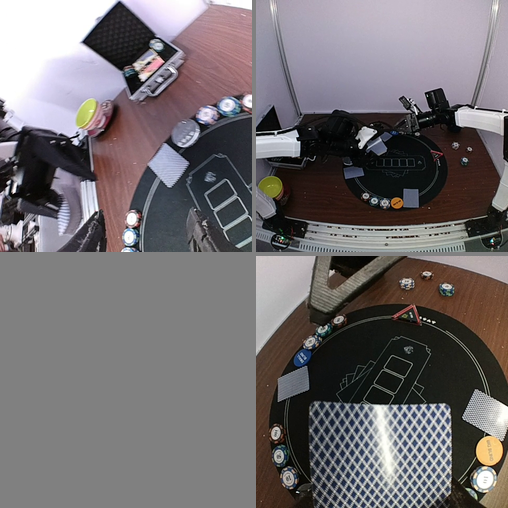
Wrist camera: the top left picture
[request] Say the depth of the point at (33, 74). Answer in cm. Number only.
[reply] 63.3
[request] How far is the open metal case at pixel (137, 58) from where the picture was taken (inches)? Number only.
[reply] 25.1
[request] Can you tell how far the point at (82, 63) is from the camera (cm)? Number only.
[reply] 65.2
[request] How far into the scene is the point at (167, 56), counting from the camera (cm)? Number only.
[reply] 52.4
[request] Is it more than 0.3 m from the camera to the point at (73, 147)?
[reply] no
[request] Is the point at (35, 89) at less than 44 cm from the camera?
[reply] no
